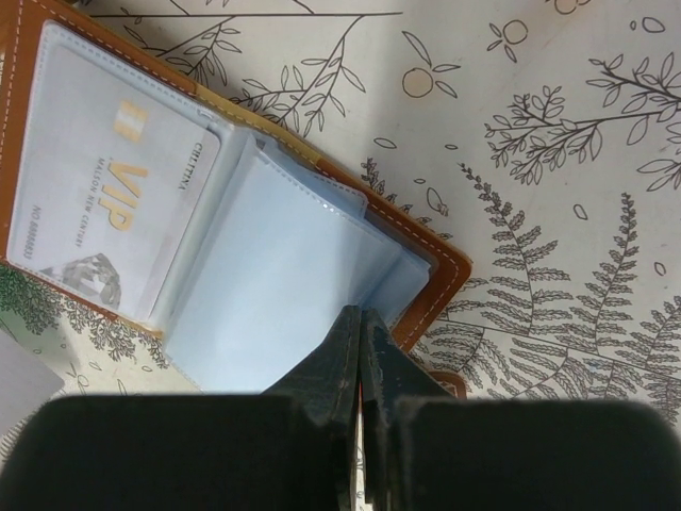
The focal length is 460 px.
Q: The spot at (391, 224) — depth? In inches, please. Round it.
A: ~6 inches.
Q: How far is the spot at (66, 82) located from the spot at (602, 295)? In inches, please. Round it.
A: ~7 inches.
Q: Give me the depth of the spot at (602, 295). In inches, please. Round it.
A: ~5 inches.
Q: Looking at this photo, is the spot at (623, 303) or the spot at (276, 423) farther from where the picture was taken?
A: The spot at (623, 303).
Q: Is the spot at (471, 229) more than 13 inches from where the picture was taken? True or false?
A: False.
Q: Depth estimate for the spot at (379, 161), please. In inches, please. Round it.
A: ~5 inches.
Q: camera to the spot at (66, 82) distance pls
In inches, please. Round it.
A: ~6 inches.
